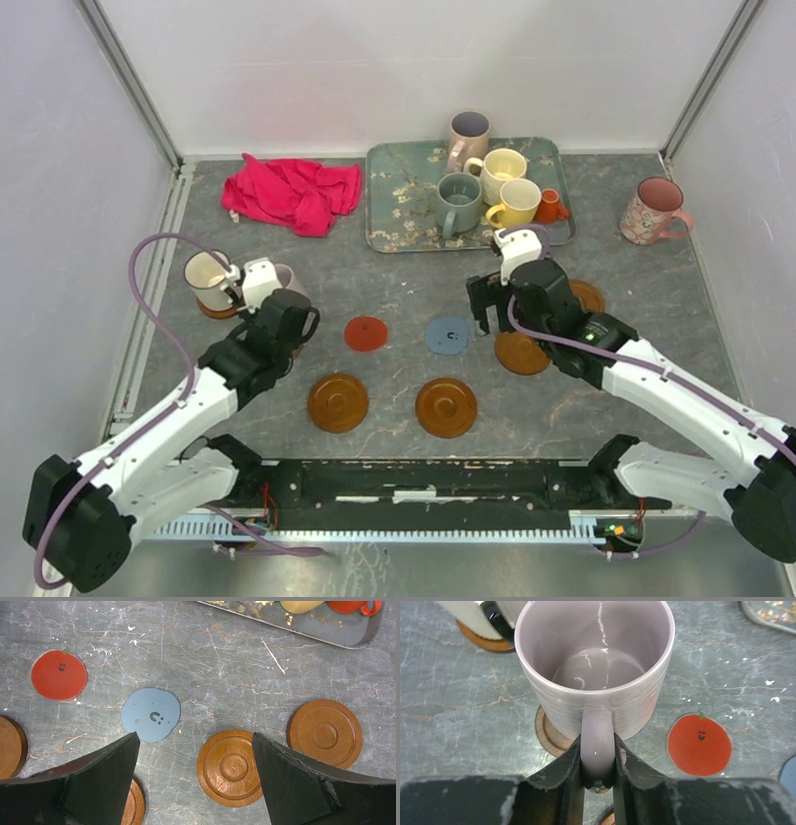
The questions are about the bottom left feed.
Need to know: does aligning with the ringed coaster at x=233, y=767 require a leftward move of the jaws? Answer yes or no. No.
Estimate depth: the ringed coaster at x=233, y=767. Around 293 millimetres.
